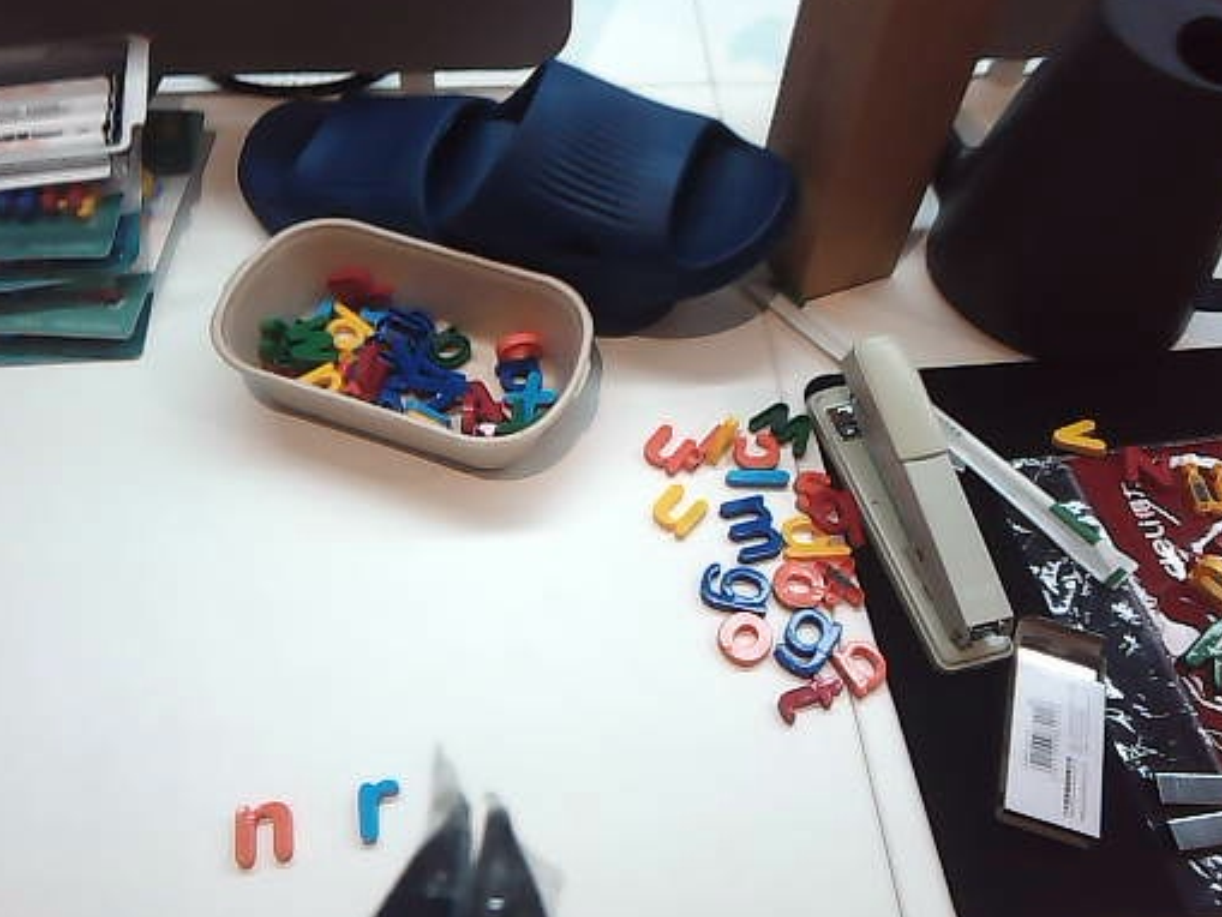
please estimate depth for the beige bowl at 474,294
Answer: 0.592 metres
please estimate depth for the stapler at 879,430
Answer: 0.518 metres
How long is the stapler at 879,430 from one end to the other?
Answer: 0.153 metres
